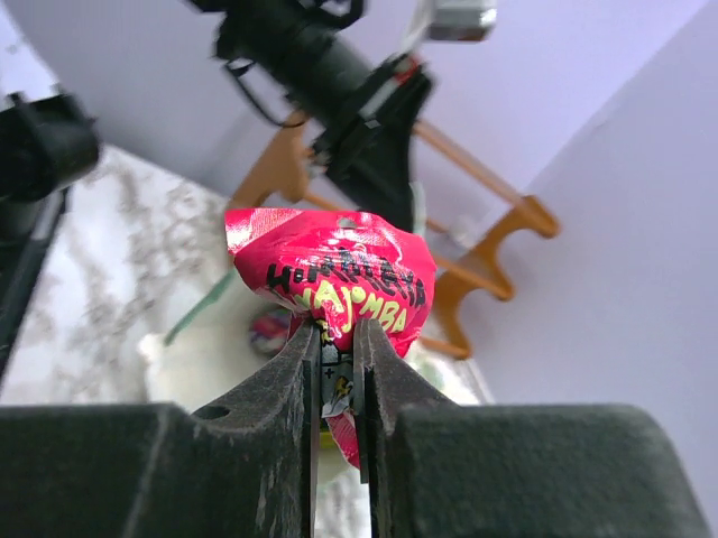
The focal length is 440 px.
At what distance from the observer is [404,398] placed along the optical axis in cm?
8.1

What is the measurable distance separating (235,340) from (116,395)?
145 millimetres

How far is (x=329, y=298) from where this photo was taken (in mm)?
137

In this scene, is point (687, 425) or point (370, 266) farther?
point (687, 425)

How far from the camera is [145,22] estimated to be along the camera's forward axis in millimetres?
570

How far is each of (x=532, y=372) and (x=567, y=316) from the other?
0.119 metres

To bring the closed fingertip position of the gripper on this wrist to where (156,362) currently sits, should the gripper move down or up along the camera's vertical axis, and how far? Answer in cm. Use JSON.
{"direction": "down", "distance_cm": 6.9}

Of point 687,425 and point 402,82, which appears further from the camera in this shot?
point 687,425

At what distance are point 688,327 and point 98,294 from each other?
773 millimetres

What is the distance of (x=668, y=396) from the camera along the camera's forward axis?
0.633 metres

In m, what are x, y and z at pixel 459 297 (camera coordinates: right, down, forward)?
(0.199, 0.054, 0.898)

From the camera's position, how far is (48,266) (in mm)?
424

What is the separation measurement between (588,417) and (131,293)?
19.96 inches

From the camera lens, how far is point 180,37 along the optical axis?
59.0 centimetres

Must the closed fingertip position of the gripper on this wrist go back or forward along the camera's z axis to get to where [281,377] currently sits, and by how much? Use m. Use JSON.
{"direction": "back", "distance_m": 0.057}

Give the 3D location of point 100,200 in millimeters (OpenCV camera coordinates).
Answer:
(-317, -86, 532)

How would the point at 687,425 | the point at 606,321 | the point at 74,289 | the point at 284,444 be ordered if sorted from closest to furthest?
1. the point at 284,444
2. the point at 74,289
3. the point at 687,425
4. the point at 606,321

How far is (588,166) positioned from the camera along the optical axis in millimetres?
838

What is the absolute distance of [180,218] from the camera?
608 millimetres

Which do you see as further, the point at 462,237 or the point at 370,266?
the point at 462,237

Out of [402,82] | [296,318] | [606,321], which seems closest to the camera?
[296,318]

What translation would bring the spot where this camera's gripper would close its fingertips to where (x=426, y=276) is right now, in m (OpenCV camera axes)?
(0.033, -0.016, 0.027)

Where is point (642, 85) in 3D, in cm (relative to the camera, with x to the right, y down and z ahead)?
(51.7, -34.1, 80.2)

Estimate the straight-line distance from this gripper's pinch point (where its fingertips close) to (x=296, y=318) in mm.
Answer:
15

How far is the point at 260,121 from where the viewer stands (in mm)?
692

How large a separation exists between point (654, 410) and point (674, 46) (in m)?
0.636

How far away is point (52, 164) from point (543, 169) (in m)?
0.838
